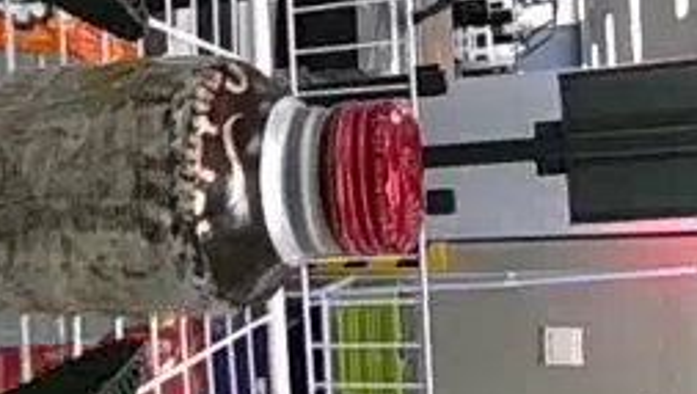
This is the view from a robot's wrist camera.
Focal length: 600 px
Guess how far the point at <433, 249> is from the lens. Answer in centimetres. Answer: The camera is 197 cm from the point at <433, 249>.
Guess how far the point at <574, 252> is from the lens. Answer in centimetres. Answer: The camera is 187 cm from the point at <574, 252>.
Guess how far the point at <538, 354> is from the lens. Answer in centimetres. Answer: The camera is 190 cm from the point at <538, 354>.
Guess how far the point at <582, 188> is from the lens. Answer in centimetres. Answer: The camera is 124 cm from the point at <582, 188>.
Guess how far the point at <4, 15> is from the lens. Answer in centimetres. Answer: The camera is 37 cm from the point at <4, 15>.
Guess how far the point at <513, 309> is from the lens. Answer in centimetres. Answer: The camera is 192 cm from the point at <513, 309>.
